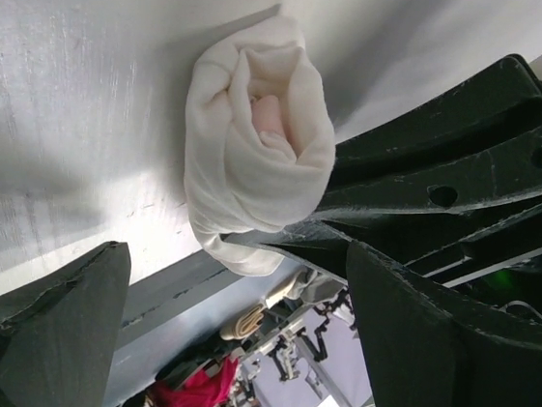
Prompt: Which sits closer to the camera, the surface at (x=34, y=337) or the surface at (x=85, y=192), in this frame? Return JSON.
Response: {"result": "surface at (x=34, y=337)"}

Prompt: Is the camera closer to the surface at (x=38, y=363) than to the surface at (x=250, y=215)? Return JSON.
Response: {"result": true}

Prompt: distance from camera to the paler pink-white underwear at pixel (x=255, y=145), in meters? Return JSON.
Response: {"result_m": 0.12}

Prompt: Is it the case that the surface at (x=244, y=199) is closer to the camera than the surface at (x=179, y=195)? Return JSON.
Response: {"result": true}

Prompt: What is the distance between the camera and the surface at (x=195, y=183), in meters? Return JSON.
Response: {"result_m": 0.14}

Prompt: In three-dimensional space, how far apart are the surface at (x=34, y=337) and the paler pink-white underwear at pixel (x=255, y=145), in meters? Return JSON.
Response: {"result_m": 0.07}

